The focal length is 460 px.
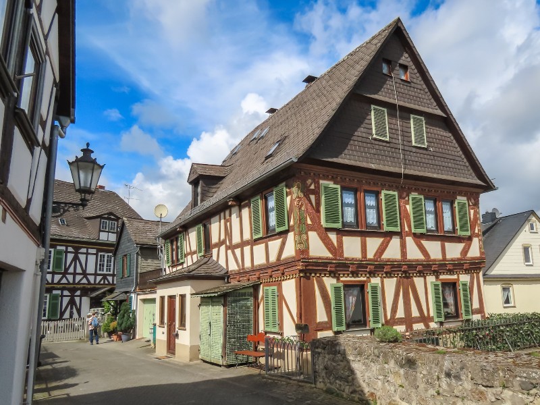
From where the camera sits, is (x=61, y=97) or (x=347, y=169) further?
(x=347, y=169)

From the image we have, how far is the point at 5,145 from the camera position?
5070 millimetres

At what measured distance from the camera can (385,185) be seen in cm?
1540

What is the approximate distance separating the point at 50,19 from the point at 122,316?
76.6 feet

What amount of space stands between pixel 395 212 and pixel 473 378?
28.4 feet

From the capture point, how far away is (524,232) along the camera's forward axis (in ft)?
92.1

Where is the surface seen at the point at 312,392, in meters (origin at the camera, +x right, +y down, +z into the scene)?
(0.94, 4.24, 10.21)

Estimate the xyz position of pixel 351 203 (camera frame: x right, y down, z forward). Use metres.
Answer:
(2.60, 0.03, 14.60)

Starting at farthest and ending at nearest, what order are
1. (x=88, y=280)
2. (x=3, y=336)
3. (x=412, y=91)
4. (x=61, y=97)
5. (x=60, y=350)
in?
(x=88, y=280) → (x=60, y=350) → (x=412, y=91) → (x=61, y=97) → (x=3, y=336)

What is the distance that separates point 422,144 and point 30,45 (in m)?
13.9

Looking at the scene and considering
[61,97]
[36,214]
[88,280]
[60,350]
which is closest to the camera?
[36,214]

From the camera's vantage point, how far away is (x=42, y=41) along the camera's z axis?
680 cm

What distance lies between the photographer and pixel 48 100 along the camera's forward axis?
7.95 meters

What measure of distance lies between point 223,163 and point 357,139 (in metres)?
10.7

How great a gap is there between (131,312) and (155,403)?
777 inches

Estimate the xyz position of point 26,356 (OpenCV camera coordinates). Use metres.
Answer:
(-3.99, 2.53, 7.49)

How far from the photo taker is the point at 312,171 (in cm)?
1380

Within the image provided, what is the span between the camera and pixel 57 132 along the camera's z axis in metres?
8.99

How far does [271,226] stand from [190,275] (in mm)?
3572

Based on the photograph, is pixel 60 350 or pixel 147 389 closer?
pixel 147 389

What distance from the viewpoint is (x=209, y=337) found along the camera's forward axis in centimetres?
1495

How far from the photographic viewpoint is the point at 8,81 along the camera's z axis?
4.53m

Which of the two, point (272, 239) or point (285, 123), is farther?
point (285, 123)
